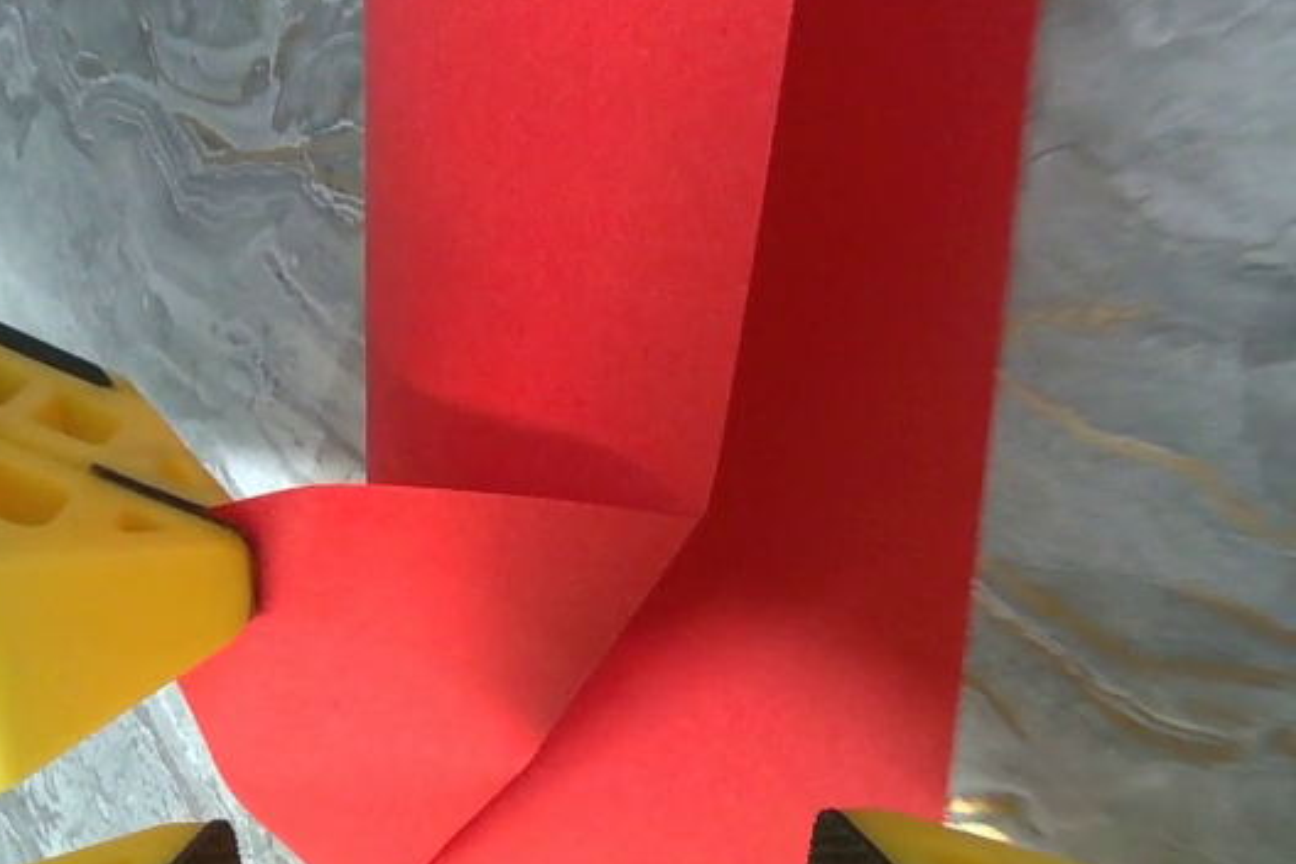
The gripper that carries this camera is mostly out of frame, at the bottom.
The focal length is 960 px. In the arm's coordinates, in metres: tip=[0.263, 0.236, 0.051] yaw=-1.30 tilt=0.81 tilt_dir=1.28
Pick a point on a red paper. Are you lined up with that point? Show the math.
Red paper: at (555, 683)
Spot straight below the gripper: (726, 762)
Gap right in the picture ≈ -0.022 m
Gap up in the picture ≈ 0.008 m
Picture right, in the arm's axes = (cos(yaw), sin(yaw)) = (cos(-1.30), sin(-1.30)) = (0.267, -0.964)
Picture up, in the arm's axes = (-sin(yaw), cos(yaw)) = (0.964, 0.267)
Move = gap right * picture right + gap up * picture up = -0.022 * (0.267, -0.964) + 0.008 * (0.964, 0.267) = (0.002, 0.023) m
Goal = tip + move = (0.263, 0.236) + (0.002, 0.023) = (0.265, 0.259) m
Length of the move = sqrt(0.002^2 + 0.023^2) = 0.023 m
Lined up (within 0.02 m)? 0.023 >= 0.02, so no
